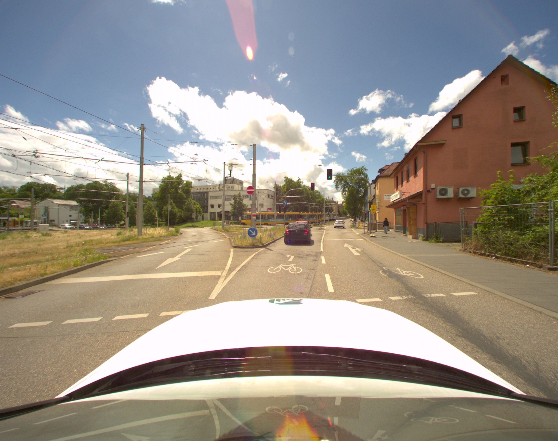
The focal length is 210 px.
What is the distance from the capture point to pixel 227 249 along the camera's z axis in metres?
11.4

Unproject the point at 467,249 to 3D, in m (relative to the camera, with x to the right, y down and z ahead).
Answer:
(8.00, 1.29, 9.05)

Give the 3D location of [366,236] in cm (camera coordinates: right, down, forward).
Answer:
(707, 143, 1773)

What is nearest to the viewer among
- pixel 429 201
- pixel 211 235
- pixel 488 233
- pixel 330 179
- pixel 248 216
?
pixel 488 233

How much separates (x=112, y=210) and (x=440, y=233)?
96.5m

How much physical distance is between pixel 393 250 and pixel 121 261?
1180cm

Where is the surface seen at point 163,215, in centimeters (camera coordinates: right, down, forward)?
(-3895, -112, 6793)

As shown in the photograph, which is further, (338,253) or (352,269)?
(338,253)

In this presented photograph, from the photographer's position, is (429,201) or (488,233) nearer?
(488,233)

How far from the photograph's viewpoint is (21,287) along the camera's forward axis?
486cm

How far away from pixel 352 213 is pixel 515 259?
41037 mm

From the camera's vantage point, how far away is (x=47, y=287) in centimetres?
511

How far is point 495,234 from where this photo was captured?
25.7 feet

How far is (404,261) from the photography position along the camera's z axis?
7.74 metres

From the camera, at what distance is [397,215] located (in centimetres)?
2257

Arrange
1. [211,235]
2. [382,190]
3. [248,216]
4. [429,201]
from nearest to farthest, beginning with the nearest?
[429,201] < [211,235] < [382,190] < [248,216]

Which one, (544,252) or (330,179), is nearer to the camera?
(544,252)

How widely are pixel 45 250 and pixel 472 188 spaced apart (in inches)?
970

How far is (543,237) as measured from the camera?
6.34 meters

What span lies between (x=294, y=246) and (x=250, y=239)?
10.7 feet

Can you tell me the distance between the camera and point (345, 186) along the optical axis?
47.6m

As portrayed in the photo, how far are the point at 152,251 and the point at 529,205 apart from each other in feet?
54.1

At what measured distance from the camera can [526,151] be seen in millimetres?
12692
